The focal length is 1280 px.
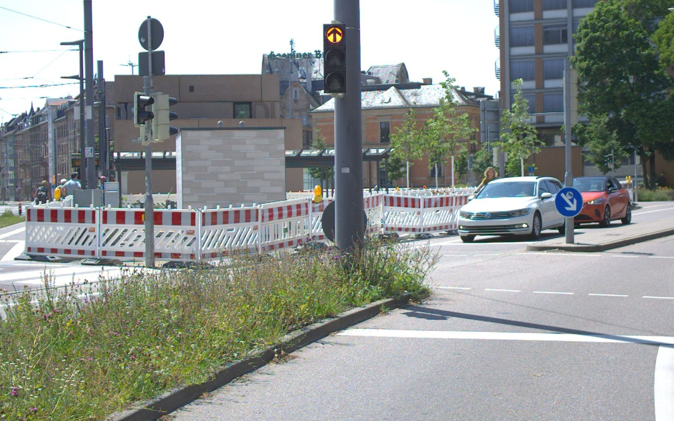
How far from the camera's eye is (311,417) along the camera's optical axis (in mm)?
8197

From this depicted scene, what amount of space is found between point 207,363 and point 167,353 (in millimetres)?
405

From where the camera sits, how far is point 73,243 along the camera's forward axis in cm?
2730

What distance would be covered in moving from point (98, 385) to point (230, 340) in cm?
261

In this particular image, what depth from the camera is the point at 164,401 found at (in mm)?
7932

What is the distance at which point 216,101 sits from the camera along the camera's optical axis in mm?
71005

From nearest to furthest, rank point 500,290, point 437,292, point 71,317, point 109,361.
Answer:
point 109,361, point 71,317, point 437,292, point 500,290

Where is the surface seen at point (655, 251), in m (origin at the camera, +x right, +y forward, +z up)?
(6.09, 24.46, -0.79)

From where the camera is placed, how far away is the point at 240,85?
71.2 meters

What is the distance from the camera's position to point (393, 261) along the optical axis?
49.5 ft

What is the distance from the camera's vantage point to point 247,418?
8.12 meters

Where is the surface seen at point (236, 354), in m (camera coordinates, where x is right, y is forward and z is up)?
(-0.75, 9.59, -1.07)

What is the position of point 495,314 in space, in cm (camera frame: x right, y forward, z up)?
(175, 1414, -114)

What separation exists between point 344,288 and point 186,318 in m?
3.03

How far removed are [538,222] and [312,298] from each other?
1732 cm

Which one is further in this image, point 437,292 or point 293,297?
point 437,292

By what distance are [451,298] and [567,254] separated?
8340 millimetres

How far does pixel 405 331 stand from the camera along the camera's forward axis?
1257 centimetres

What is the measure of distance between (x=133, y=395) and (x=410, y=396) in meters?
2.08

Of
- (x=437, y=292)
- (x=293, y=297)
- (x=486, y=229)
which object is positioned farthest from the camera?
(x=486, y=229)

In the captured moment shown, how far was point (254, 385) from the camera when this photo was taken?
373 inches

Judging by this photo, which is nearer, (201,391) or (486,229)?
(201,391)

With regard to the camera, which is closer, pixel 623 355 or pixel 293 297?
pixel 623 355
